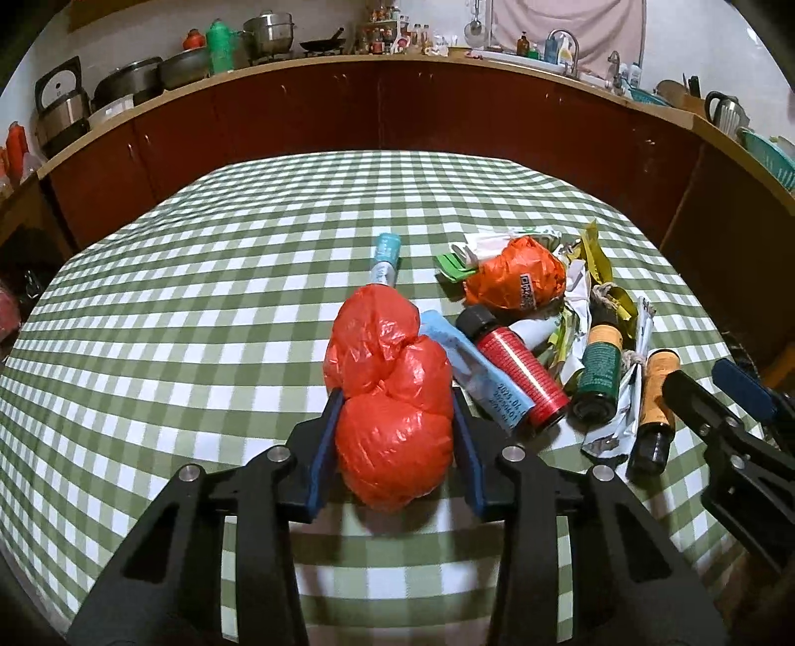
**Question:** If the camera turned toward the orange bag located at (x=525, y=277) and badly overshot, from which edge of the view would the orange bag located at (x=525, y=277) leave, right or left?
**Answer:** left

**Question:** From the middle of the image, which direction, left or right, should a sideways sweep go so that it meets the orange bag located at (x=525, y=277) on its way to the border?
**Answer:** right

